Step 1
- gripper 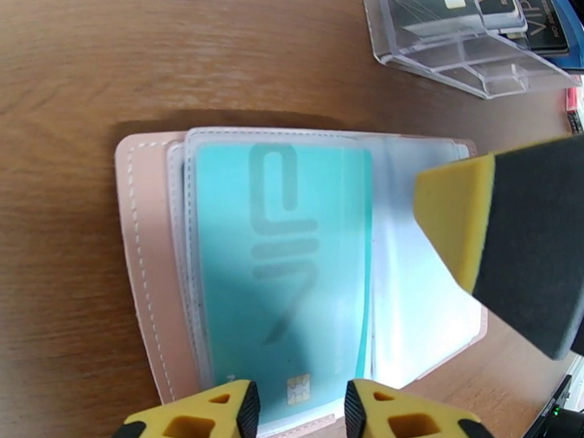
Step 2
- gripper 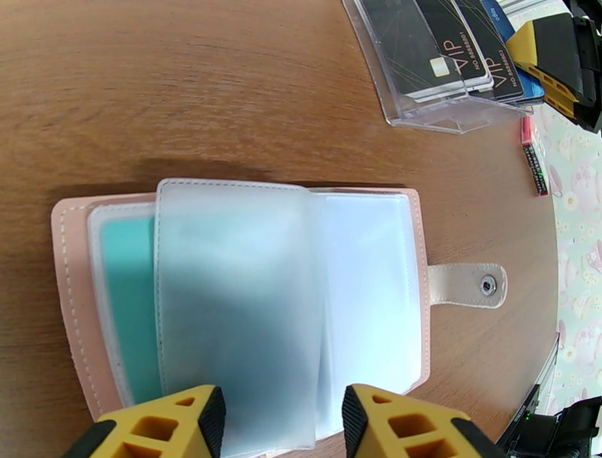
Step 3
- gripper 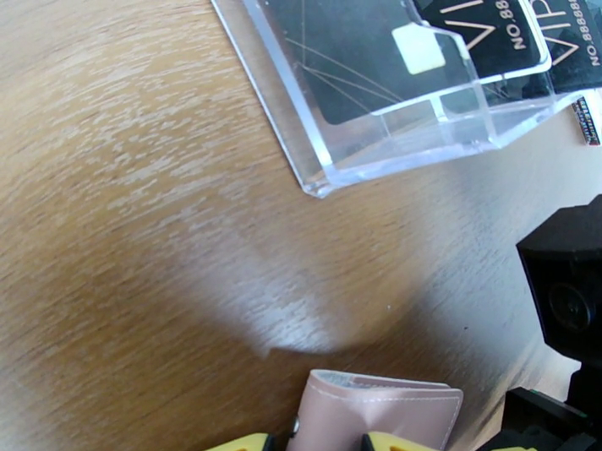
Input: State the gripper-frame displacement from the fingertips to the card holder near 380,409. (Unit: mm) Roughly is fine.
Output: right: 12 mm, up: 13 mm, forward: 1 mm
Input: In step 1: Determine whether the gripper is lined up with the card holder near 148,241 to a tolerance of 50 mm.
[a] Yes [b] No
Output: b
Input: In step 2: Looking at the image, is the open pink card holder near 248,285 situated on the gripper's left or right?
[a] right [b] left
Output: b
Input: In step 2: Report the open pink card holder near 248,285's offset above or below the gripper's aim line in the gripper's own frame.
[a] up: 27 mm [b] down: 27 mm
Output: a
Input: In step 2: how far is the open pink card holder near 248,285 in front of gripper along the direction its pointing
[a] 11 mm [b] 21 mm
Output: b
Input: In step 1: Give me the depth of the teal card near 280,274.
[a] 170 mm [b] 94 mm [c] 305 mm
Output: b
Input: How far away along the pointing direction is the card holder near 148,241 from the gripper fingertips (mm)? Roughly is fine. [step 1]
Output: 11 mm
